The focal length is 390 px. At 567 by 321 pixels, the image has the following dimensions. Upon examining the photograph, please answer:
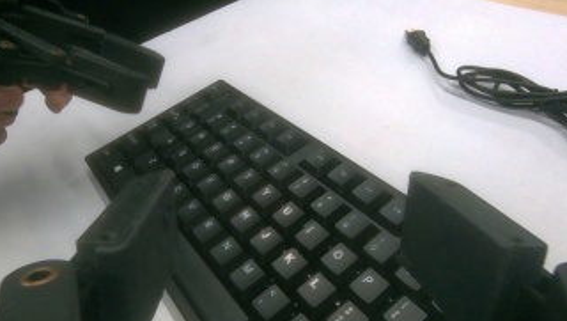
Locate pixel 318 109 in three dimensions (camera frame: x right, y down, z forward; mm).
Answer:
(27, -41, 311)

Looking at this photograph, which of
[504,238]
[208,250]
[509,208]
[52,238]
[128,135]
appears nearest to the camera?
[504,238]

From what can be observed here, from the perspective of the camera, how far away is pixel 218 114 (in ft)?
0.933

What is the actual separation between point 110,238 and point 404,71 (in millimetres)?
312

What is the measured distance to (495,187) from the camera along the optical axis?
0.767 ft

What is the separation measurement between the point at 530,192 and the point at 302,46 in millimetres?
241

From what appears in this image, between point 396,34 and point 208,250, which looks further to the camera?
point 396,34

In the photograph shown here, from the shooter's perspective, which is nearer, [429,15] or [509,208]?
[509,208]

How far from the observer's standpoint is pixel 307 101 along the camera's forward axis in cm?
31.9

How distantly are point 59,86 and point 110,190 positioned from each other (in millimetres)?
79

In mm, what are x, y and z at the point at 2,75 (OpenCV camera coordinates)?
(-136, -41, 176)

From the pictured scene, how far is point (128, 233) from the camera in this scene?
0.224 feet

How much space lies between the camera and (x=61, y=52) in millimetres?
188

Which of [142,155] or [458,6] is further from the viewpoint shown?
[458,6]

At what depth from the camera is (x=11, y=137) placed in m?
0.335

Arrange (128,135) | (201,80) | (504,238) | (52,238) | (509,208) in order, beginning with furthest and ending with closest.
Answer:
(201,80) → (128,135) → (52,238) → (509,208) → (504,238)

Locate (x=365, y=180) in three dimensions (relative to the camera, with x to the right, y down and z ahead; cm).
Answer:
(4.5, 1.1, 21.7)

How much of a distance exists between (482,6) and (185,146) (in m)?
0.334

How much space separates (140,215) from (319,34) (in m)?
0.363

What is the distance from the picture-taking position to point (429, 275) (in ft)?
0.301

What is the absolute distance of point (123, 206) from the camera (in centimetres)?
7.9

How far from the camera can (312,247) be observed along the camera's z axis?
0.191 meters

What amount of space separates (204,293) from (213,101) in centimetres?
16.3
